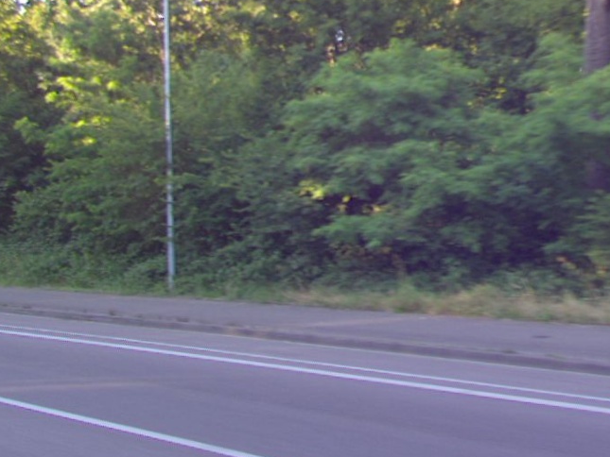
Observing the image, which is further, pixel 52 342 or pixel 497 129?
pixel 497 129

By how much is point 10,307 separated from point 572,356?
657 inches

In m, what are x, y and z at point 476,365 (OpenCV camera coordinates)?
(2.39, 1.86, 12.95)

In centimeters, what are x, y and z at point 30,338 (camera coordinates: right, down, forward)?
(-462, 185, 1716)

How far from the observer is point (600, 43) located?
22003 mm

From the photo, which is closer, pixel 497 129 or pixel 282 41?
pixel 497 129

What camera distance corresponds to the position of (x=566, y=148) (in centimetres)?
1708

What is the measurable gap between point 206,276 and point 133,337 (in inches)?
342

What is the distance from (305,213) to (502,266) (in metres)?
4.72

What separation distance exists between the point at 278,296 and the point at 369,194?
323 cm

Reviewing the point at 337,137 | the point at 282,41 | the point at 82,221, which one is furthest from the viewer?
the point at 282,41

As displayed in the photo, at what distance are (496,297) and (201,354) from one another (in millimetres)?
6403

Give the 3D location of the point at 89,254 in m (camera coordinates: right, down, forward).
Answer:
(-6.62, 0.77, 30.97)

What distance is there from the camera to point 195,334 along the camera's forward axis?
18.4 metres

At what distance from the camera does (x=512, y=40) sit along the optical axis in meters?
28.2

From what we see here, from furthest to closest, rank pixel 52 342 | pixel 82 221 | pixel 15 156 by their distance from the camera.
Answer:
pixel 15 156, pixel 82 221, pixel 52 342

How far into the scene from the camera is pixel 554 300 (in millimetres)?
17252

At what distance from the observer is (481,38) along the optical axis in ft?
100

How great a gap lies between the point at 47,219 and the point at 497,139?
733 inches

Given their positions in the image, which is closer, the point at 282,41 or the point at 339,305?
the point at 339,305

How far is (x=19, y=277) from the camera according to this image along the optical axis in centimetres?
3203

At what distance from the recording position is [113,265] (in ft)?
99.4

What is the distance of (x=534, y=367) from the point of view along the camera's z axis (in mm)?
12556
